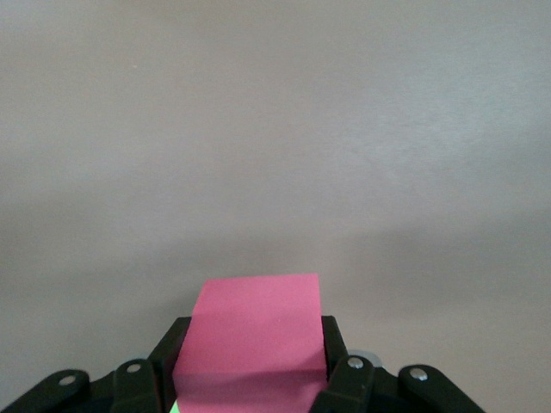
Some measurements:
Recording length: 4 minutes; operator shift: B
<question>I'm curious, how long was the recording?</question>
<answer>The recording was 4 minutes long.</answer>
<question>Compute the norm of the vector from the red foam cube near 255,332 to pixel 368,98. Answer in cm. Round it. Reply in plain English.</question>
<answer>About 24cm apart.</answer>
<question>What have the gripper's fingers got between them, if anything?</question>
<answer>A pink block</answer>
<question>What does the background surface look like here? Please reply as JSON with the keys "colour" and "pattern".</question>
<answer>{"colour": "grey", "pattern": "plain"}</answer>
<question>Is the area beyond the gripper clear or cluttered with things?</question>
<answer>Clear</answer>
